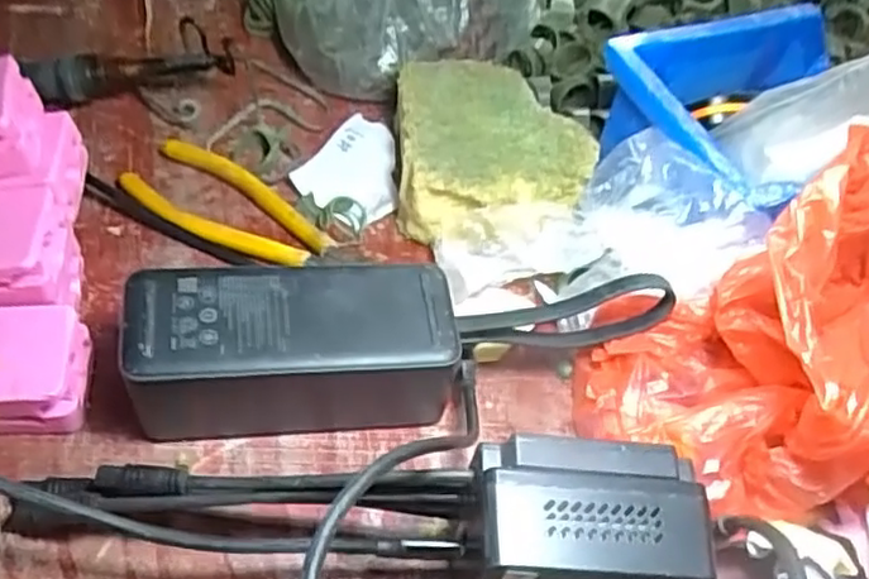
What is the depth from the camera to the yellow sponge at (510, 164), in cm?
41.9
